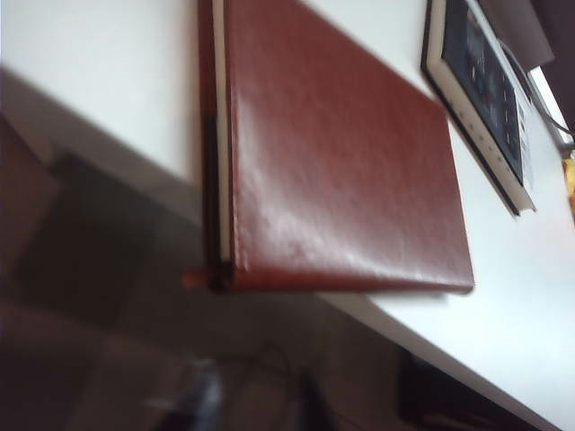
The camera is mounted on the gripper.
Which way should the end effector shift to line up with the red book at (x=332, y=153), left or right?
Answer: right
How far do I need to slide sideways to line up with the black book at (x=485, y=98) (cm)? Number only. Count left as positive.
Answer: -20.2
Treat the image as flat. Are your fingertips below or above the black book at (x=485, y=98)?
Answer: below
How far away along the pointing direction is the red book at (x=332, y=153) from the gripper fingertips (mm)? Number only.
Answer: 119
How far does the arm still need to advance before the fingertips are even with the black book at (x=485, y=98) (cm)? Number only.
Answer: 36.7
